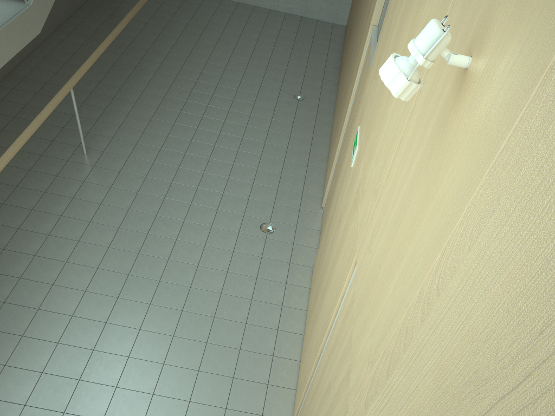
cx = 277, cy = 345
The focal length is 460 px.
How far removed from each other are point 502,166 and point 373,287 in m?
0.94

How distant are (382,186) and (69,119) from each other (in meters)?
5.71

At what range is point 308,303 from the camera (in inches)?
191

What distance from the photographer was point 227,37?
8.23 m

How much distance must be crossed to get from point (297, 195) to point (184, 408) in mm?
3300

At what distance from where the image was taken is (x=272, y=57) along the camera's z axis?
26.3 ft

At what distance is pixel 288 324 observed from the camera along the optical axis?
184 inches

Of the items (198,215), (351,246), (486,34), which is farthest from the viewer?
(198,215)

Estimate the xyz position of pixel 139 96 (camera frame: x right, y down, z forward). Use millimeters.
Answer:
(-2008, -3628, 6704)

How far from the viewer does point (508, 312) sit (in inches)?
29.8

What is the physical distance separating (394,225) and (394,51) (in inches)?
56.0

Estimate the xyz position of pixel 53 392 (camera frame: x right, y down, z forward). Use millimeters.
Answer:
(-1893, 395, 3890)

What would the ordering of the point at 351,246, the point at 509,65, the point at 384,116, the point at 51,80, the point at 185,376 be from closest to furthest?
the point at 509,65
the point at 384,116
the point at 351,246
the point at 185,376
the point at 51,80

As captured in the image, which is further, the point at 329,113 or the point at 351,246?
the point at 329,113

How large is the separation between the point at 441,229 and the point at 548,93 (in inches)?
16.2

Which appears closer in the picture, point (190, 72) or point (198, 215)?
point (198, 215)

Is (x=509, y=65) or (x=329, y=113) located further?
(x=329, y=113)

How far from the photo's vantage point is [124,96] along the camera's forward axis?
21.8 ft

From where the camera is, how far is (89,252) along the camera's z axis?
4.84 metres

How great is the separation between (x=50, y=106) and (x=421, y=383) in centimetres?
524

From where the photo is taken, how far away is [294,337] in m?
4.58

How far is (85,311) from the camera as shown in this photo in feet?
14.5

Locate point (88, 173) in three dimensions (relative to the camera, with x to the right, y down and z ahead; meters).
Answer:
(-2.29, -2.09, 5.57)
